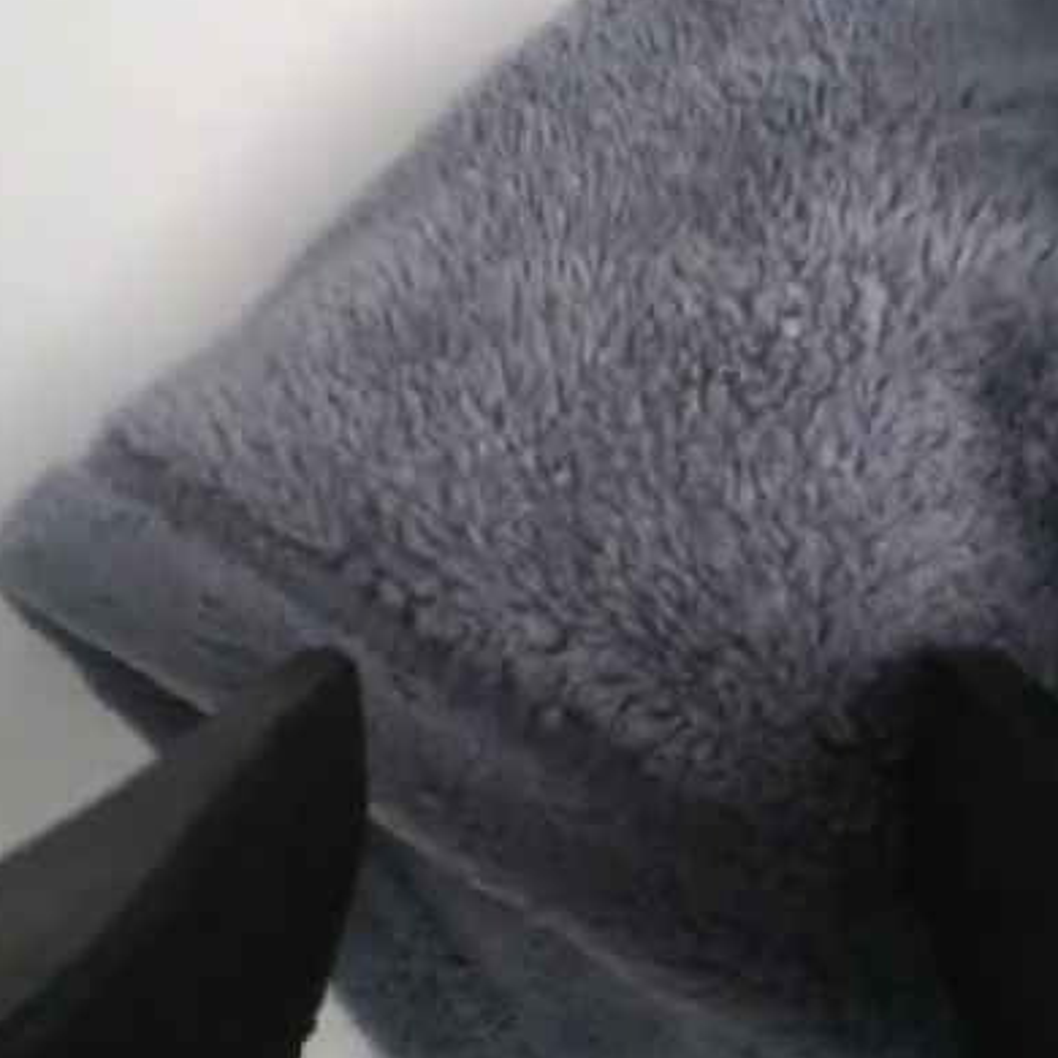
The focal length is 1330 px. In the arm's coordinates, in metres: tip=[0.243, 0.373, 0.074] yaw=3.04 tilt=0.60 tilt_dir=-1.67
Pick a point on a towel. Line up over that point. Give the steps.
Towel: pixel (755, 457)
Going straight down, the gripper lands at: (646, 821)
Error right in the picture ≈ 0.010 m
Error up in the picture ≈ 0.034 m
Picture right, in the arm's axes = (cos(yaw), sin(yaw)) = (cos(3.04), sin(3.04)) = (-0.995, 0.101)
Picture up, in the arm's axes = (-sin(yaw), cos(yaw)) = (-0.101, -0.995)
Move = error right * picture right + error up * picture up = 0.010 * (-0.995, 0.101) + 0.034 * (-0.101, -0.995) = (-0.013, -0.033) m
Goal = tip + move = (0.243, 0.373) + (-0.013, -0.033) = (0.230, 0.340) m
Distance to move = sqrt((-0.013)^2 + (-0.033)^2) = 0.035 m
Already lined up (within 0.02 m)? 0.035 >= 0.02, so no
